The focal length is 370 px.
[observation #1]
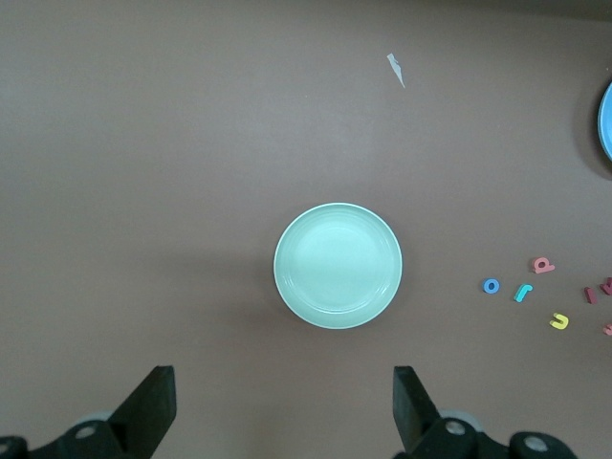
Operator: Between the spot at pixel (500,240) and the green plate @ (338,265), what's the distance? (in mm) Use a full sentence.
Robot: The direct distance between the spot at pixel (500,240) and the green plate @ (338,265) works out to 267 millimetres.
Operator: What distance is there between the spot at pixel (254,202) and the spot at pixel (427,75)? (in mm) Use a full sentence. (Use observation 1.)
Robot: The estimated distance from the spot at pixel (427,75) to the spot at pixel (254,202) is 329 millimetres.
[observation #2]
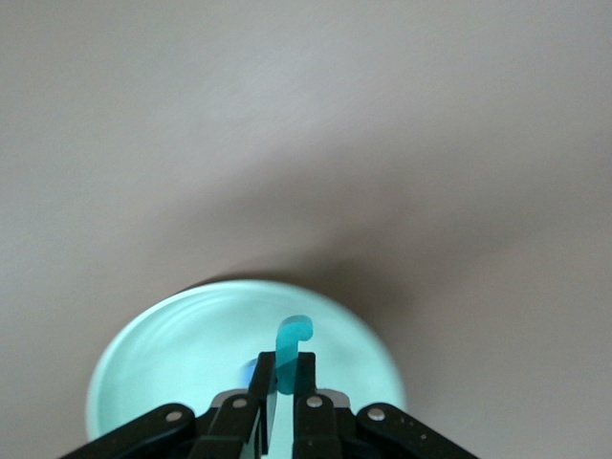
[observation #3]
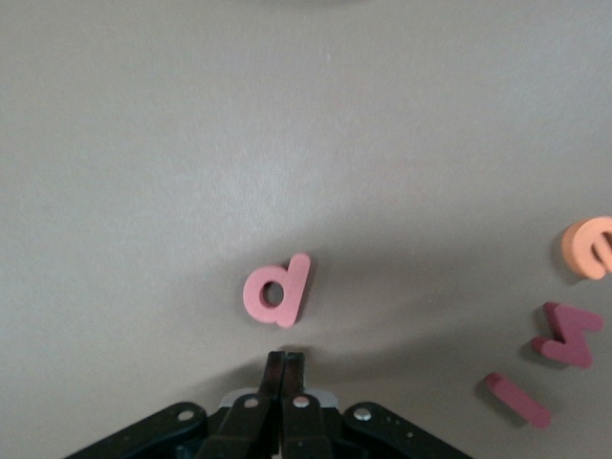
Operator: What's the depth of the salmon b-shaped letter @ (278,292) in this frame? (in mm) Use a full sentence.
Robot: Along the camera's viewing axis, the salmon b-shaped letter @ (278,292) is 166 millimetres out.
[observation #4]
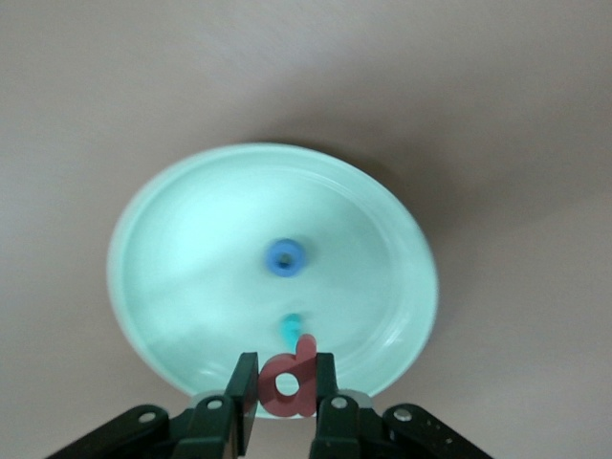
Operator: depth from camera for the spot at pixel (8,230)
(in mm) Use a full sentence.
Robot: Along the camera's viewing axis, the spot at pixel (8,230) is 242 millimetres out.
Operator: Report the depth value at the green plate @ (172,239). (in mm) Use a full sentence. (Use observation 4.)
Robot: Measured from the camera, the green plate @ (172,239) is 231 millimetres away.
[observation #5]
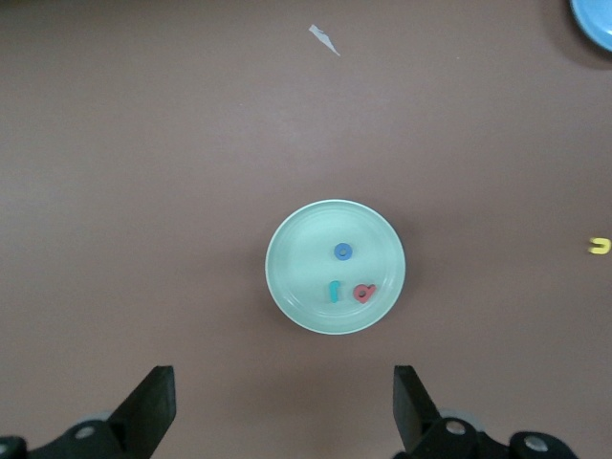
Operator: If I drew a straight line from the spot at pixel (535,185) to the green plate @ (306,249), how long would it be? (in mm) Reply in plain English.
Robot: Straight-line distance, the spot at pixel (535,185) to the green plate @ (306,249): 339 millimetres.
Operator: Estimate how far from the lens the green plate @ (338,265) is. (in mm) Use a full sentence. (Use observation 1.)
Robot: The camera sees the green plate @ (338,265) at a depth of 590 millimetres.
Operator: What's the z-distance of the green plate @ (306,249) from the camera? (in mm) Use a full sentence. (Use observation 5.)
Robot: The scene depth at the green plate @ (306,249) is 542 millimetres.
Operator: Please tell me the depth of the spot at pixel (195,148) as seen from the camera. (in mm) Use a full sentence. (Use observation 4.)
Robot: Along the camera's viewing axis, the spot at pixel (195,148) is 216 millimetres out.
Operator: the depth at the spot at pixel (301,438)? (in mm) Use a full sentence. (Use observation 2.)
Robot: The camera sees the spot at pixel (301,438) at a depth of 93 millimetres.
